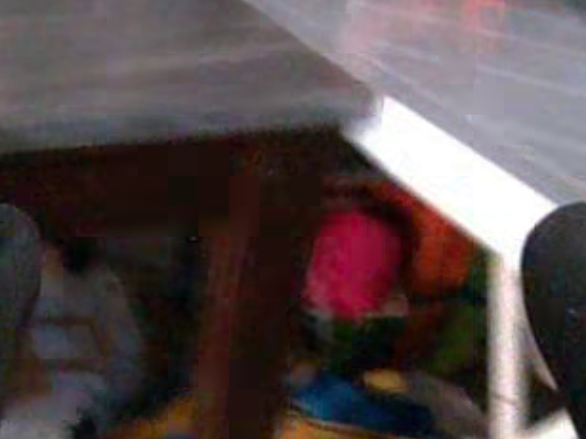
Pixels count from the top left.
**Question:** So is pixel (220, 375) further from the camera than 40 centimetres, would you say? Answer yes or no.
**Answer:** Yes.

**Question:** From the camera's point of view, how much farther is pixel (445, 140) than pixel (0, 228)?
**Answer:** Approx. 34.2 centimetres.

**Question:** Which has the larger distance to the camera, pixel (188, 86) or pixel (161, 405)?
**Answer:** Pixel (161, 405).

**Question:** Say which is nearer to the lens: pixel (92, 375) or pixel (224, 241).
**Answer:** Pixel (224, 241).

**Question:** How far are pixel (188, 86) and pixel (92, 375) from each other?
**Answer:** Approx. 50.0 centimetres.

